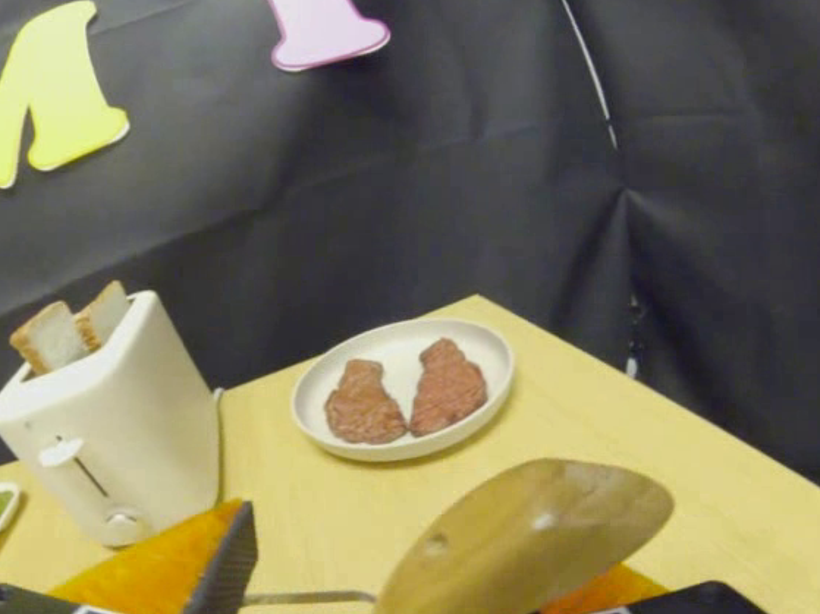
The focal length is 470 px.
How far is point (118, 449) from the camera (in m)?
0.27
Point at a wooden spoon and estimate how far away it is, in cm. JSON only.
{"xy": [553, 522], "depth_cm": 6.6}
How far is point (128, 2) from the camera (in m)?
0.47
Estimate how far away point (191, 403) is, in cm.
39.0
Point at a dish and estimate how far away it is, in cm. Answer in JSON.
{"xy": [396, 342], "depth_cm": 49.8}
